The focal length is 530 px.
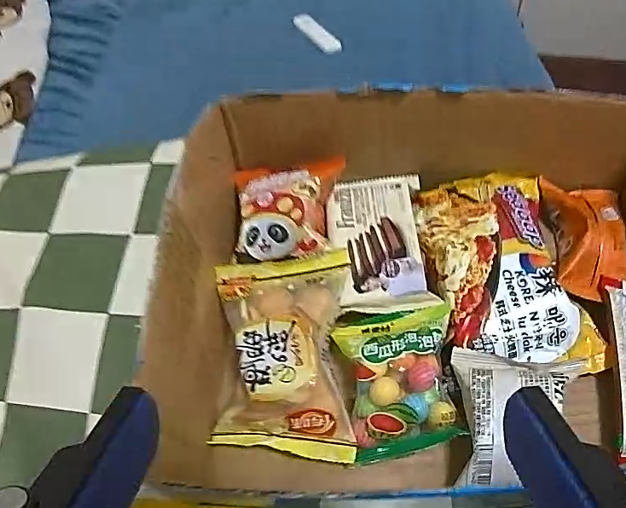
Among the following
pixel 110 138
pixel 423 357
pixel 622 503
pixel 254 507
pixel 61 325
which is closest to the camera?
pixel 622 503

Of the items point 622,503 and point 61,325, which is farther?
point 61,325

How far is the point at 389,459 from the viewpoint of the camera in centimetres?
28.1

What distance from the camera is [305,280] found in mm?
311

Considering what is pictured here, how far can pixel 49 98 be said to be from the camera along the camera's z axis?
102.3 centimetres

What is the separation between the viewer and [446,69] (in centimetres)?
104.0

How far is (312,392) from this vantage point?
284 millimetres

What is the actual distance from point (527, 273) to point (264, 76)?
2.818 feet

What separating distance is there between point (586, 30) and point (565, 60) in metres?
0.16

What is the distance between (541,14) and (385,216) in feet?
5.78

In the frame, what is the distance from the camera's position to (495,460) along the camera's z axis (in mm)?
250

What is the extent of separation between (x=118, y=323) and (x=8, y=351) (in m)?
0.09

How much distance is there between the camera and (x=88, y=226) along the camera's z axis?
391mm

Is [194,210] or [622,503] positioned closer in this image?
[622,503]

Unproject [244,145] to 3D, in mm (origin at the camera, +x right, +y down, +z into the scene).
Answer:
(-48, -75, 357)

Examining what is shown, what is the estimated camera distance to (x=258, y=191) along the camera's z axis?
1.138ft

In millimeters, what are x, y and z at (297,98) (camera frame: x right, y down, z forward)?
(-10, -100, 327)

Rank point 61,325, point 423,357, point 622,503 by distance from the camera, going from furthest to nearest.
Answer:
point 61,325
point 423,357
point 622,503

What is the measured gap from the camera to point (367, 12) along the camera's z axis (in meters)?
1.17

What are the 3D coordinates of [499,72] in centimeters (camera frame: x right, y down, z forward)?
(40.0, -39.3, 103.2)

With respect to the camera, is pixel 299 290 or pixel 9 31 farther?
pixel 9 31

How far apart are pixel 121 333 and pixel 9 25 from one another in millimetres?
1090

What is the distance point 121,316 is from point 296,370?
14.0 cm
